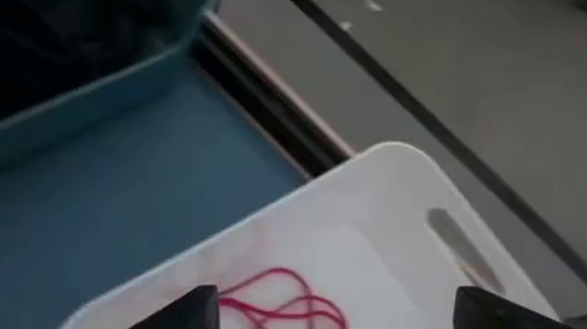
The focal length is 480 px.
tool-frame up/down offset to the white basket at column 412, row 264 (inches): 2.6 down
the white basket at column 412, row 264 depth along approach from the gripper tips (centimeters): 15.9
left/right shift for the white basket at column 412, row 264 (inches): 2.2 right
